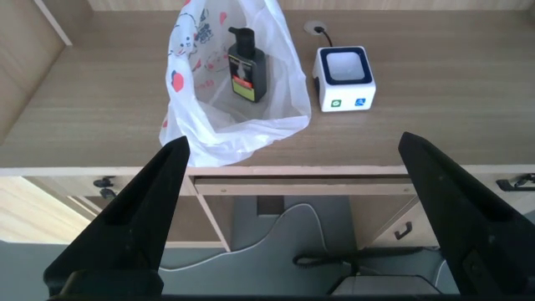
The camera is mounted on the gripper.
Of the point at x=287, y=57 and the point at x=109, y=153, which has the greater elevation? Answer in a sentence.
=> Of the point at x=287, y=57 and the point at x=109, y=153, the point at x=287, y=57 is higher.
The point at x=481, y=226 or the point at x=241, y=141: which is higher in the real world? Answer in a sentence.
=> The one that's higher is the point at x=481, y=226.
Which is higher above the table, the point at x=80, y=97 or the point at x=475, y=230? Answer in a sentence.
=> Of the point at x=80, y=97 and the point at x=475, y=230, the point at x=475, y=230 is higher.
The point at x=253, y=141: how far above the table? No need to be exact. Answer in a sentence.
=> Measured up from the table, the point at x=253, y=141 is at 72 mm.
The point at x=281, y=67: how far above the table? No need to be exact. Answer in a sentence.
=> Measured up from the table, the point at x=281, y=67 is at 56 mm.
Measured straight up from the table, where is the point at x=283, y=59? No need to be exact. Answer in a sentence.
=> Measured up from the table, the point at x=283, y=59 is at 69 mm.
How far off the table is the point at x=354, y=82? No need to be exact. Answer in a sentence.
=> The point at x=354, y=82 is 58 mm above the table.
